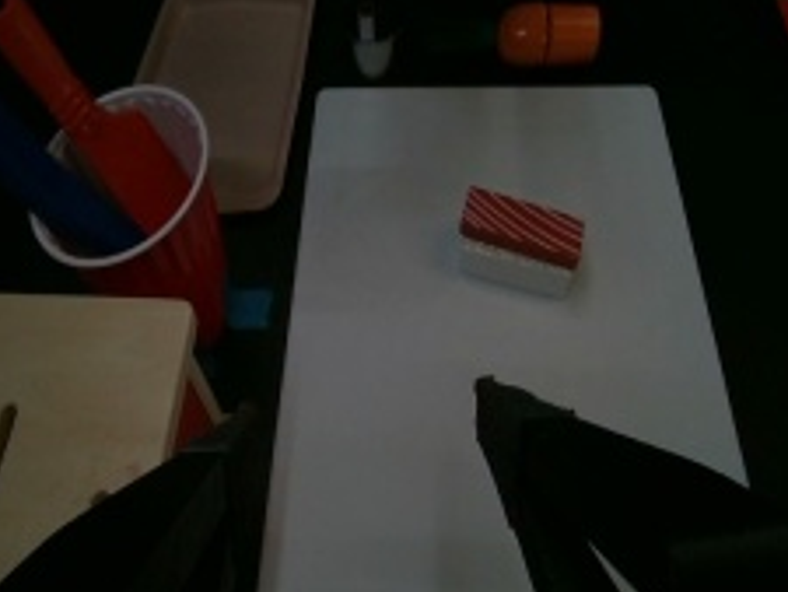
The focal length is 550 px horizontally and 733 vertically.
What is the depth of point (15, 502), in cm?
20.4
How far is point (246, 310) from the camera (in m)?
0.350
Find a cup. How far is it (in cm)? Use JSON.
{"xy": [187, 267], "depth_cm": 28.0}
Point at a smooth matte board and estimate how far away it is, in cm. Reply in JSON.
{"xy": [436, 474], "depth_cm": 29.8}
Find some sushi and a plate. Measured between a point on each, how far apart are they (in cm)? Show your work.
Sushi: pixel (523, 239), depth ≈ 31.5 cm
Plate: pixel (222, 43), depth ≈ 45.1 cm
Offset in the image plane ≈ 24.9 cm
Depth offset = 45.1 − 31.5 = 13.6 cm
Total distance = √(offset in the image plane² + depth offset²) = √(24.9² + 13.6²) = 28.4 cm
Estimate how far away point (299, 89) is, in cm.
41.3
